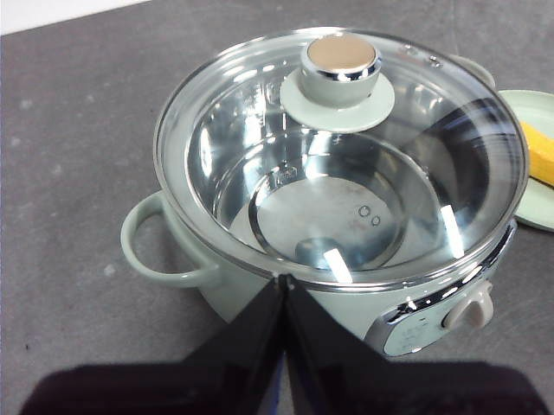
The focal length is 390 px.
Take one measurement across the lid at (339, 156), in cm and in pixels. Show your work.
Actual span ≈ 23.1 cm
Opposite edges: (157, 134), (524, 180)
Span in the image = sqrt((524 - 157)^2 + (180 - 134)^2) = 370 px
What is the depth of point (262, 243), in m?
0.331
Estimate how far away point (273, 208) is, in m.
0.354
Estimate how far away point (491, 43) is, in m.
0.571
